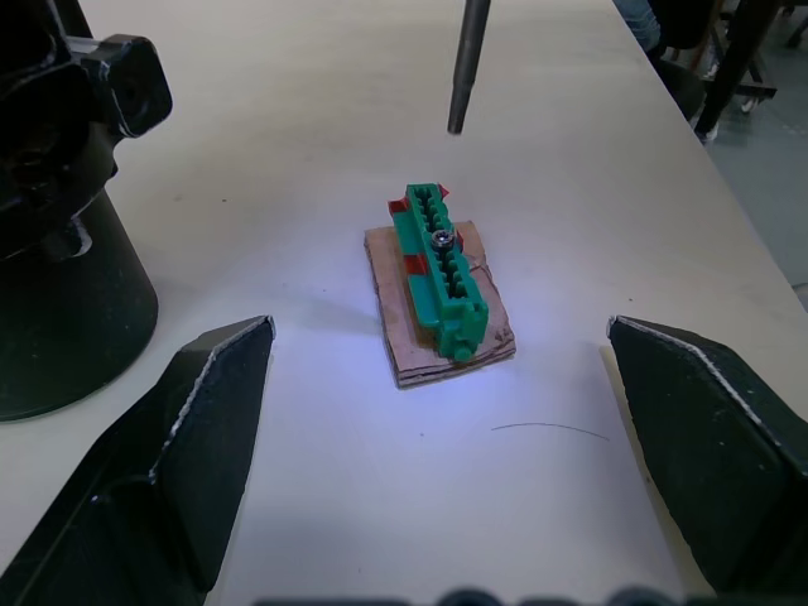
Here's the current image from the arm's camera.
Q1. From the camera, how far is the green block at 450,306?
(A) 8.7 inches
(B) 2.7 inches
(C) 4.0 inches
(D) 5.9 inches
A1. C

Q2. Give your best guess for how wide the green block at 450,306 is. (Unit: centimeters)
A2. 1.4 centimeters.

